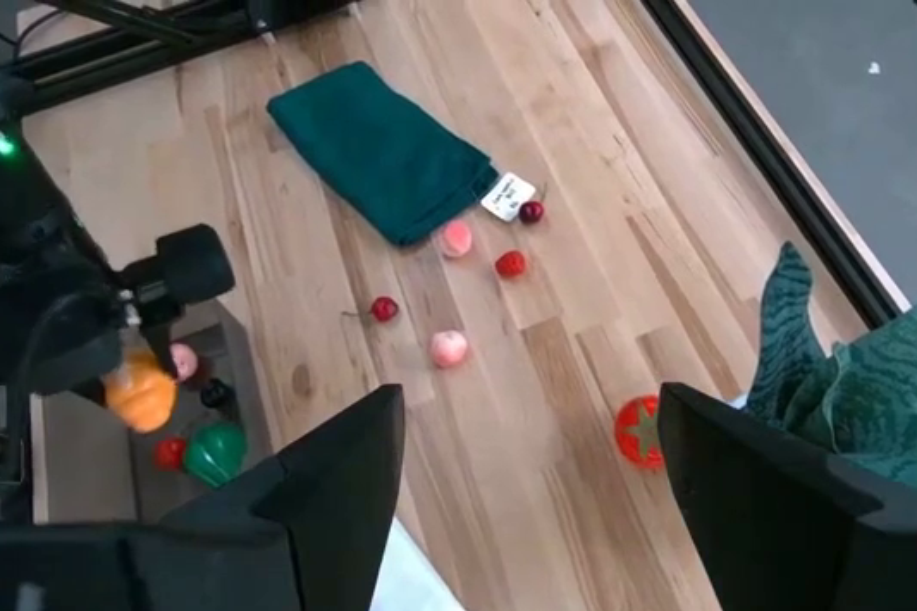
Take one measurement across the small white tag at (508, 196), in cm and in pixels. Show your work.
Real size ~ 4.5 cm
Edge pixels: (494, 213), (522, 180)
Size in the image = sqrt((522 - 494)**2 + (213 - 180)**2) = 43 px
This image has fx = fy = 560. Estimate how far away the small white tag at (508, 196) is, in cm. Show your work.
Depth = focal length * real size / size in the image = 560 * 4.5 / 43 = 58.6 cm
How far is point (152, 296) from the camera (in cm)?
34.6
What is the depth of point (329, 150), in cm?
57.9
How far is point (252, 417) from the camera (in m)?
0.46
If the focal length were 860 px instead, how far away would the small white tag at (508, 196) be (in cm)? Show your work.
Depth = focal length * real size / size in the image = 860 * 4.5 / 43 = 90.0 cm
